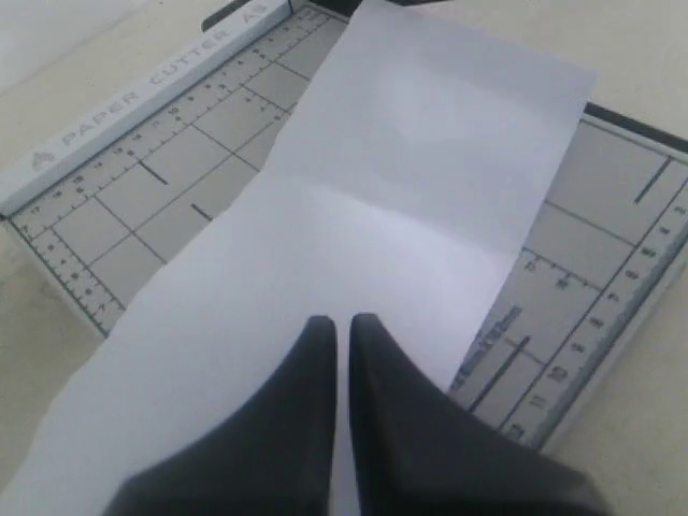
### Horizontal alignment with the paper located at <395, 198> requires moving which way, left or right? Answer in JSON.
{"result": "right"}

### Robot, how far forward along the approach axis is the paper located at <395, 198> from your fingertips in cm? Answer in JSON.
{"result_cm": 7.7}

